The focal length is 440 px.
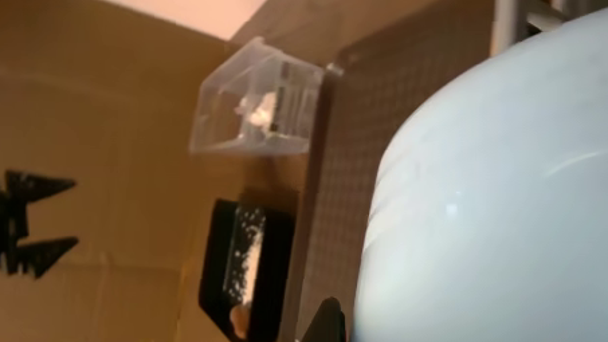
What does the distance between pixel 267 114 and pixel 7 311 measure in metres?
0.80

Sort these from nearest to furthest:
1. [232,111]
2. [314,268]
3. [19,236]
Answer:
1. [314,268]
2. [19,236]
3. [232,111]

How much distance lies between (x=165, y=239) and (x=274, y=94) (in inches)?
27.14

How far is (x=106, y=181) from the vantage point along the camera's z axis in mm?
1054

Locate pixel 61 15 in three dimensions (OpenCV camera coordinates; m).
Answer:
(-0.541, -0.349, 1.026)

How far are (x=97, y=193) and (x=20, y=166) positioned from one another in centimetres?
15.7

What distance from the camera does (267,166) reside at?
0.70 m

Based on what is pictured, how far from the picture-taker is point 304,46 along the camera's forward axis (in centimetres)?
66.1

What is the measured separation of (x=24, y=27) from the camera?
99.9 cm

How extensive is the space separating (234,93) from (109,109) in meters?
0.43

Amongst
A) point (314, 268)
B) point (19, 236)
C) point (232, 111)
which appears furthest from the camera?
point (232, 111)

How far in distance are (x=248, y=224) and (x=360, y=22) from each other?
36.8 centimetres

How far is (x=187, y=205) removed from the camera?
112.2cm

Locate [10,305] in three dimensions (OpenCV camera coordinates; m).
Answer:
(-0.616, 0.283, 0.968)

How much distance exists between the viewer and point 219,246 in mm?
796

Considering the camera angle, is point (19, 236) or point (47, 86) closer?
point (19, 236)

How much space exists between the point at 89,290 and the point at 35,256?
0.45m

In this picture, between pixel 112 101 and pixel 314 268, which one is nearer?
pixel 314 268

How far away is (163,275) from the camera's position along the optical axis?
1.09 meters

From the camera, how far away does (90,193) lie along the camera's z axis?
3.406 ft

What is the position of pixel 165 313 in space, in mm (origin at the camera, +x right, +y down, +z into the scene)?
(-335, 349, 1095)

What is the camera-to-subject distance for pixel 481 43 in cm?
32.1

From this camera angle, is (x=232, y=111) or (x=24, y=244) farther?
(x=232, y=111)
